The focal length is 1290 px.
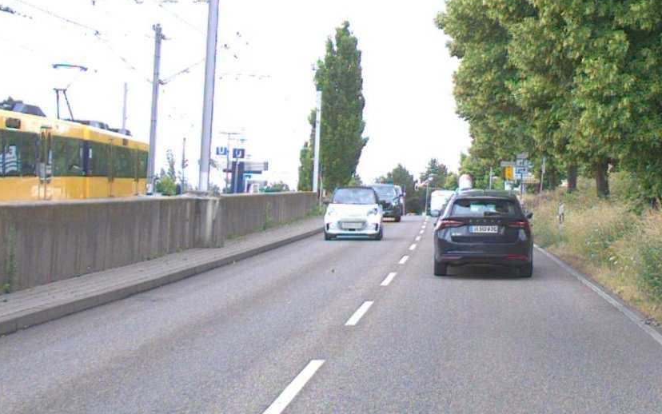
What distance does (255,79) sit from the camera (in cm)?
5252

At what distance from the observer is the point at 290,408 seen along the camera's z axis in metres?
9.18

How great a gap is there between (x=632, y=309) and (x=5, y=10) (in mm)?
19596

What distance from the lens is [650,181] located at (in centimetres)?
2868

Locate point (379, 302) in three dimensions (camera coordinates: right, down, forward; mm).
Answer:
(658, 1235, 17649)

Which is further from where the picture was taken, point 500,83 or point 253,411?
point 500,83

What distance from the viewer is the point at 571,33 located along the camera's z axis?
81.5 ft

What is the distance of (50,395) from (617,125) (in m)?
16.5

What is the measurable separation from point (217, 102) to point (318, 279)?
337 inches

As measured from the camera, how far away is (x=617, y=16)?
82.2ft

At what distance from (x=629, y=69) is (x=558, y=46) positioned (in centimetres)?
150

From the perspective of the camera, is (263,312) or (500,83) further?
(500,83)

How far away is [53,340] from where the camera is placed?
13.7 m

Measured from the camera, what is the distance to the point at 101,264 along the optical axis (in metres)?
20.8

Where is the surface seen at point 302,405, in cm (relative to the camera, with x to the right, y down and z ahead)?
(-20, 135, 938)

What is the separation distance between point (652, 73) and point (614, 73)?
933 millimetres

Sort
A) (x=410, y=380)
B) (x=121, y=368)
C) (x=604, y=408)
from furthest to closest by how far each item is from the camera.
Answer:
1. (x=121, y=368)
2. (x=410, y=380)
3. (x=604, y=408)

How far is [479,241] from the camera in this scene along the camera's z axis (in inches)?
843

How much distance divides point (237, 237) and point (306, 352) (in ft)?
68.9

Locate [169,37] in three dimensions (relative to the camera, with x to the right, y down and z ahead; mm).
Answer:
(-6235, -6346, 51845)

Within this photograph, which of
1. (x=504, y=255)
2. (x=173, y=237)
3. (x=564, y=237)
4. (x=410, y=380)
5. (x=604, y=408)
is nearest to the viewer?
(x=604, y=408)

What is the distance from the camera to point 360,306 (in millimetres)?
17120

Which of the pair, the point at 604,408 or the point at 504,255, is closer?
the point at 604,408
